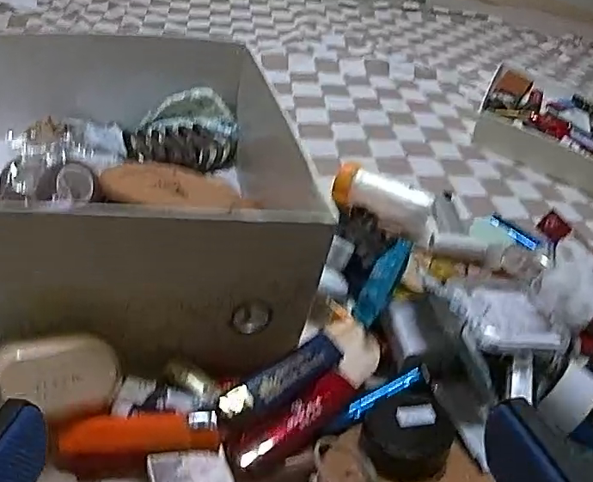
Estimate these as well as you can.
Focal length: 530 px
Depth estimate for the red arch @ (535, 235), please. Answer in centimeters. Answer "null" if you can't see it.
null
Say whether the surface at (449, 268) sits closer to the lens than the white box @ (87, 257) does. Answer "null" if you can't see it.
No
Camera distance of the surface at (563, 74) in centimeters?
98.7 cm
